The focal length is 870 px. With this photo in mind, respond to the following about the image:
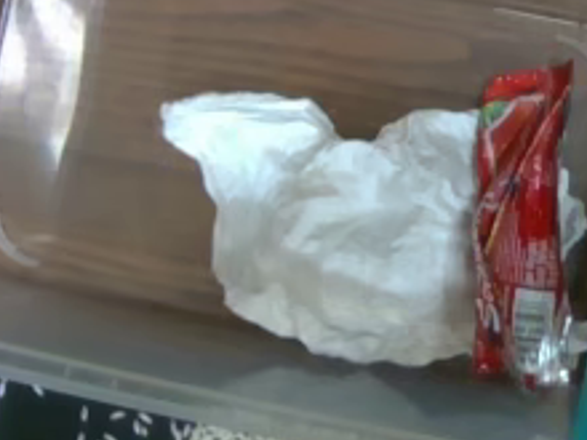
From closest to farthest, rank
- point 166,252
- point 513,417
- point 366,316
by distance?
point 513,417, point 366,316, point 166,252

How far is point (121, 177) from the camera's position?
425 millimetres

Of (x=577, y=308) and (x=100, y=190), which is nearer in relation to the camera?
(x=577, y=308)

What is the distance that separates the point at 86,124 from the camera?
430 mm

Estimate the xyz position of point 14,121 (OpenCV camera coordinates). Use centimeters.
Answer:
(-12.5, -4.6, 43.9)

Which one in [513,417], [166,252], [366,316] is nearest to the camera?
[513,417]

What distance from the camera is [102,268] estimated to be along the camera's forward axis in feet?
1.403

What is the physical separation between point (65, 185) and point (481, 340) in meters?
0.213

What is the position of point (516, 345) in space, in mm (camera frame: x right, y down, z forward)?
(85, 49, 327)

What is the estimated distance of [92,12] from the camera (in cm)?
42.8

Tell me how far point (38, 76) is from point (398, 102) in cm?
16.9

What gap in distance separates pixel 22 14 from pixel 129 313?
0.484ft

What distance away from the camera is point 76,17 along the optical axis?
43.0 centimetres

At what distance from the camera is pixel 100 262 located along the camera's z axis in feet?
1.405

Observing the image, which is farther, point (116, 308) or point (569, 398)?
point (116, 308)

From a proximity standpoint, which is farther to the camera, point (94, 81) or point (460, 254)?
point (94, 81)

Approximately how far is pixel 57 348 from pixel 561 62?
0.758ft

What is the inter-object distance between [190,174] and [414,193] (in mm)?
116

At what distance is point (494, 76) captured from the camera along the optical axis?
371 mm

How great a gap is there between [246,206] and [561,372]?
15.0cm

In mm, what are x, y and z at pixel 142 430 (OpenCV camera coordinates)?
(-64, 95, 421)

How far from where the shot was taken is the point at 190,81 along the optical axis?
414 millimetres

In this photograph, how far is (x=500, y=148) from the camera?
34.1cm
